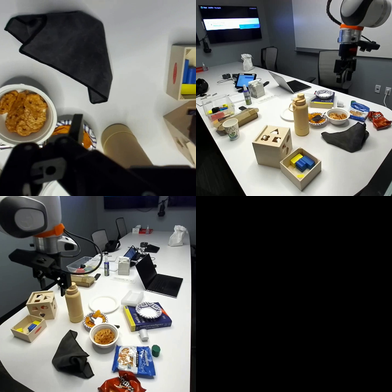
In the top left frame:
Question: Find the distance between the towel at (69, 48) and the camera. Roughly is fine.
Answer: 45 centimeters.

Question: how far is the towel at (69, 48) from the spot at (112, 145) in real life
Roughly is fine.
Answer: 25 centimeters.

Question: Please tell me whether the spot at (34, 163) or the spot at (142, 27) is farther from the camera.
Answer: The spot at (142, 27).

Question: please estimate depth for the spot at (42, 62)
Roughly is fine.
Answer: 44 centimeters.

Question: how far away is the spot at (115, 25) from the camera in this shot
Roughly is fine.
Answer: 47 centimeters.

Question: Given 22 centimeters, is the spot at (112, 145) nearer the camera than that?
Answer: No.

